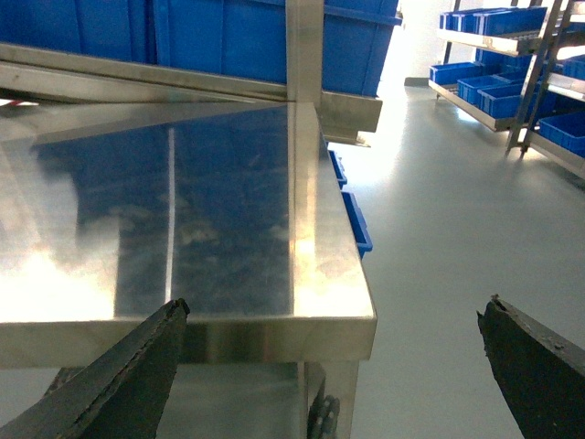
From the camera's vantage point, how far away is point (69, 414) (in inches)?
2.49

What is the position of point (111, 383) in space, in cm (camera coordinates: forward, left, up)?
(7.1, 3.6, -3.0)

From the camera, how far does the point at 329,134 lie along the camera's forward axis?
2.592ft

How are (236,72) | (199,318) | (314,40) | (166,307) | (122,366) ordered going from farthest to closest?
(236,72)
(314,40)
(199,318)
(166,307)
(122,366)

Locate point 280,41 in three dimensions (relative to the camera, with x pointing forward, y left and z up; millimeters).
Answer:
(714, 34, 365)

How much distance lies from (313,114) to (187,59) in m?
0.306

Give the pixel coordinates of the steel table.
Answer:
(228, 230)

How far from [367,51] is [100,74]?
1.722 feet

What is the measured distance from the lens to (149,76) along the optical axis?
711mm

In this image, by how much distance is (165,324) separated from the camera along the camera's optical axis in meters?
0.089

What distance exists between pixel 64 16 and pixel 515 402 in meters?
0.949

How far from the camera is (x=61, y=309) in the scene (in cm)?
23.3

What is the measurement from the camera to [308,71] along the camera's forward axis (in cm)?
66.8

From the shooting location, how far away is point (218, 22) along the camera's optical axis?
695 millimetres

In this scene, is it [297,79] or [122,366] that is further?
[297,79]

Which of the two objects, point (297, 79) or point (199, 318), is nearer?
point (199, 318)

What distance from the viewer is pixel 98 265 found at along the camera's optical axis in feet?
0.892

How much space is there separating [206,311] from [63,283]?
4.27 inches
